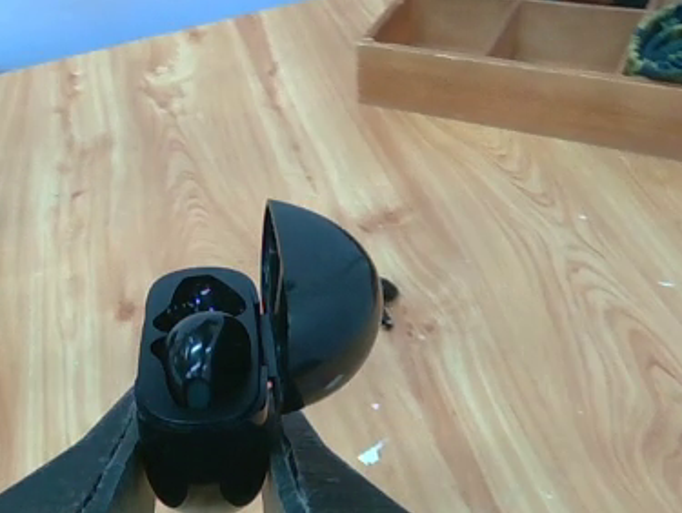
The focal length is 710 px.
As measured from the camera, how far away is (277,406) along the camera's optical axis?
10.4 centimetres

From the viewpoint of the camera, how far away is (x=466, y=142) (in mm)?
510

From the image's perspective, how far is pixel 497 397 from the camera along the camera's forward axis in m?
0.359

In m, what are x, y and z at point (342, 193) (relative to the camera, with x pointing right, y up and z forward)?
(0.000, 0.041, 0.479)

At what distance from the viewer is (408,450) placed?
1.113 feet

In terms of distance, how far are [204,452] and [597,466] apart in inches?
10.79

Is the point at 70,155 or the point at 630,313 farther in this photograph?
the point at 70,155

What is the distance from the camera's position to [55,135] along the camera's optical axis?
557 mm

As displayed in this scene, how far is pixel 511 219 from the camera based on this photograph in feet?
1.480

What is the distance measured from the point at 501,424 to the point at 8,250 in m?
0.335

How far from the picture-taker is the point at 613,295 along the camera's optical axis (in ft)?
1.322

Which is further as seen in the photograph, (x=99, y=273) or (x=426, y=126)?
(x=426, y=126)

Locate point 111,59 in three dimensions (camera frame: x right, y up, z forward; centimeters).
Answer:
(-21.0, 18.1, 63.9)

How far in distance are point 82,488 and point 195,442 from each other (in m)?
0.019

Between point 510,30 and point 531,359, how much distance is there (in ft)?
0.923

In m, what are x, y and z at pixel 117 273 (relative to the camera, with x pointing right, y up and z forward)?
(-0.142, -0.011, 0.438)

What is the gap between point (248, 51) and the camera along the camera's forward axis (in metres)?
0.627

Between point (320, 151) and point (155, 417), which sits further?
point (320, 151)

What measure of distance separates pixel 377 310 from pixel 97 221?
0.406 meters

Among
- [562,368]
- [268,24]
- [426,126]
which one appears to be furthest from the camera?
[268,24]

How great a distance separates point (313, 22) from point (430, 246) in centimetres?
30.7

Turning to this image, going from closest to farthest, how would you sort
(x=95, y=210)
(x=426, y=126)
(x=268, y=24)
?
(x=95, y=210), (x=426, y=126), (x=268, y=24)

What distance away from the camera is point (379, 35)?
1.770ft
